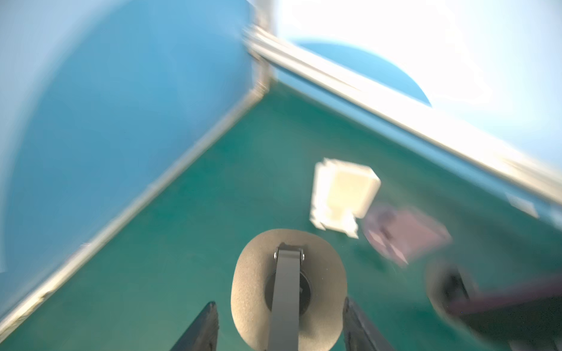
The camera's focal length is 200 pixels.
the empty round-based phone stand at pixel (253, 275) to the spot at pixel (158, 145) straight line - 284 millimeters
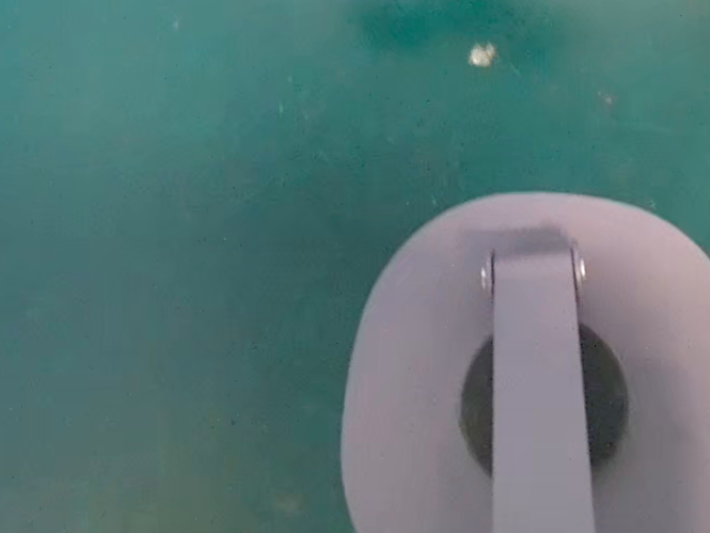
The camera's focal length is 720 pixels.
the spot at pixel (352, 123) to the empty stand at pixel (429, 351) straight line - 52 millimeters
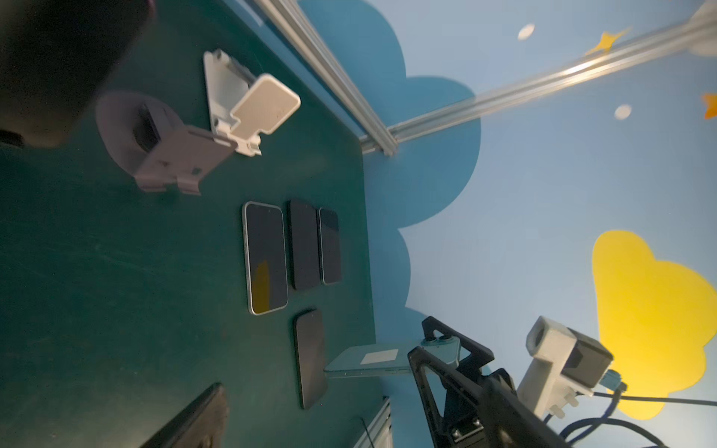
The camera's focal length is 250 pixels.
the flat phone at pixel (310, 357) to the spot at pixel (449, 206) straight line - 497 millimeters
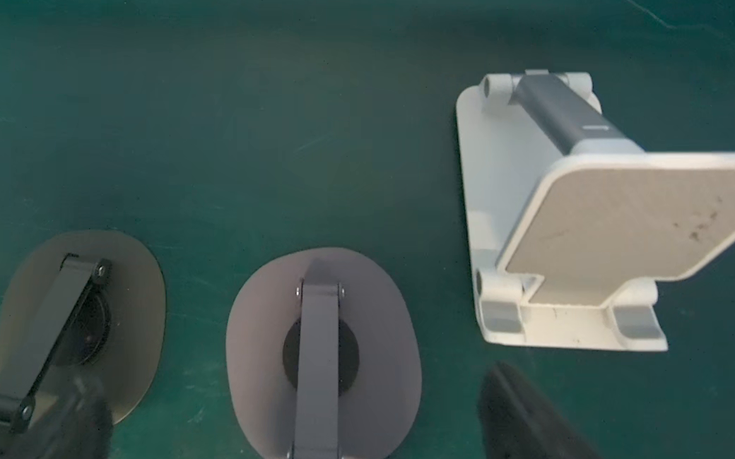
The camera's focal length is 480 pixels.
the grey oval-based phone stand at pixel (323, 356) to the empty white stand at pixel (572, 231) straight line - 98 millimeters
